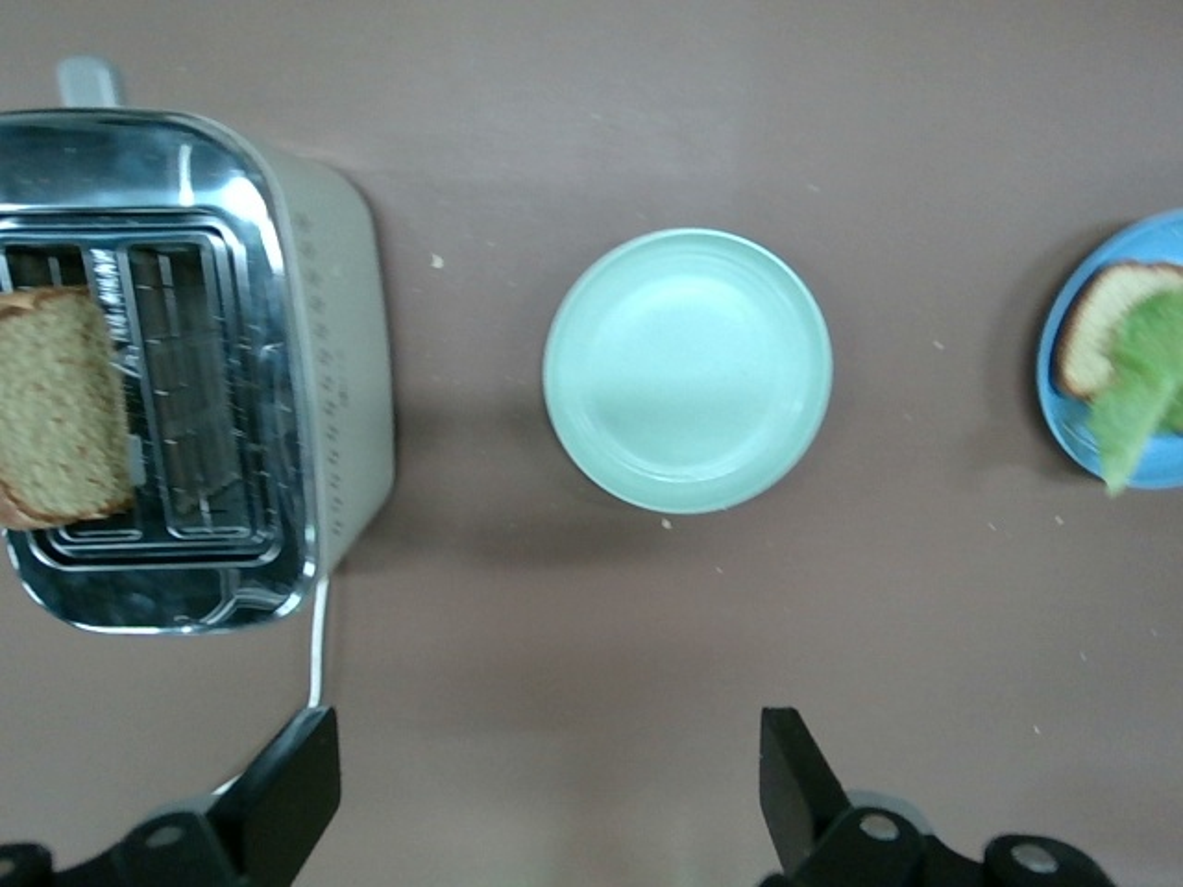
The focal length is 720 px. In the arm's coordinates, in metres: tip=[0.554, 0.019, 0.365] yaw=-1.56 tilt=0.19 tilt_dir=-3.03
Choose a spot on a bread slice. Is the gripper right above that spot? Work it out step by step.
Bread slice: at (63, 411)
Going straight down, the gripper lands at: (571, 400)
Gap right in the image ≈ -0.227 m
Gap up in the image ≈ 0.039 m
Image right, in the arm's axes = (cos(yaw), sin(yaw)) = (cos(-1.56), sin(-1.56)) = (0.011, -1.000)
Image up, in the arm's axes = (-sin(yaw), cos(yaw)) = (1.000, 0.011)
Move = gap right * image right + gap up * image up = -0.227 * (0.011, -1.000) + 0.039 * (1.000, 0.011) = (0.037, 0.227) m
Goal = tip + move = (0.554, 0.019) + (0.037, 0.227) = (0.591, 0.246) m
Distance to move = sqrt(0.037^2 + 0.227^2) = 0.230 m
Lined up (within 0.02 m)? 0.230 >= 0.02, so no
